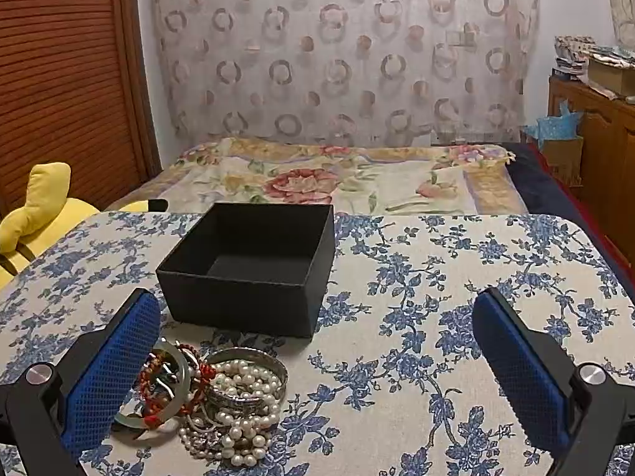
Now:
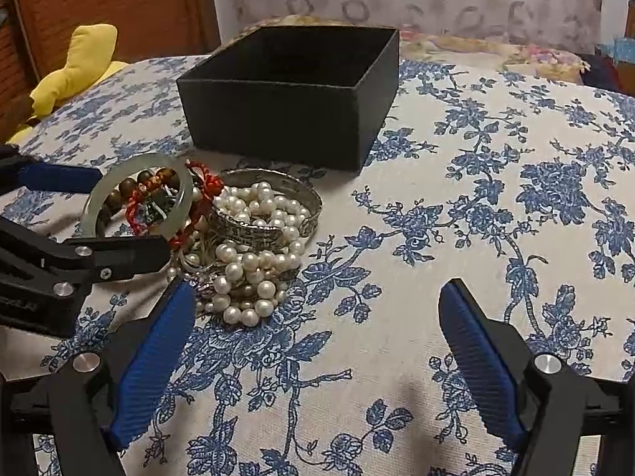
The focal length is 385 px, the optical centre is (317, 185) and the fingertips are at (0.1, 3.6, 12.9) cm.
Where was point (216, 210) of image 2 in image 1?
[213, 388]
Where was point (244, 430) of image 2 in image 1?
out of view
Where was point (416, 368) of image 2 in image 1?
out of view
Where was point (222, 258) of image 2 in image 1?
[223, 422]
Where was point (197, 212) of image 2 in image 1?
[195, 387]
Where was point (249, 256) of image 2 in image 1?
[244, 421]
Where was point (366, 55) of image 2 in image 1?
[307, 234]
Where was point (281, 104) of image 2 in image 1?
[244, 295]
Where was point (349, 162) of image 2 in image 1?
[303, 333]
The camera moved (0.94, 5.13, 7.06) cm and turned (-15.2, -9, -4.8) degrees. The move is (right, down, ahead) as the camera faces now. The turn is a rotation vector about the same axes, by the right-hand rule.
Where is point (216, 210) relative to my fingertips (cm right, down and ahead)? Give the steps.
In image 1: (213, 388)
Lens distortion: too large to triangulate
Estimated depth ≈ 17.6 cm
Right of the camera = (x − centre x) × depth ÷ focal length = (216 − 317) × 17.6 ÷ 385 = -4.6 cm
Down from the camera = (y − centre y) × depth ÷ focal length = (210 − 185) × 17.6 ÷ 385 = 1.1 cm
From the fingertips = (right, down, depth) − fingertips = (-4.6, 1.1, 17.6) − (0.1, 3.6, 12.9) = (-4.7, -2.5, 4.7) cm
Between the fingers? no
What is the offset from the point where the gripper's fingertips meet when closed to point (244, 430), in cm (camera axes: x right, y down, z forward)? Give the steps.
In image 1: out of view, so can't triangulate
Estimated depth ≈ 12.0 cm
Right of the camera ≈ -2.7 cm
Down from the camera ≈ 9.1 cm
From the fingertips = (right, down, depth) − fingertips = (-2.7, 9.1, 12.0) − (0.1, 3.6, 12.9) = (-2.8, 5.5, -0.9) cm
Between the fingers? no
